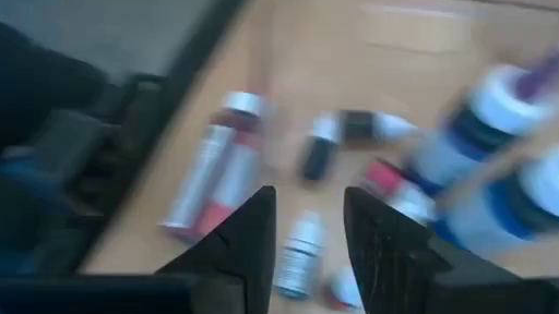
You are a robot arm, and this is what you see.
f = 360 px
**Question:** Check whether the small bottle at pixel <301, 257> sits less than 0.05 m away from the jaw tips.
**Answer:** No.

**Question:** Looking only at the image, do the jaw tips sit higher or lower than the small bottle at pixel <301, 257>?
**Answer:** Higher.

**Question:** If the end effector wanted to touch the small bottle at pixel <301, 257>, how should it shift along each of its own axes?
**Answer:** Right by 0.003 m, down by 0.074 m, forward by 0.072 m.

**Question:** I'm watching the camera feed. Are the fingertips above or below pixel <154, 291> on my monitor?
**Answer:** Above.

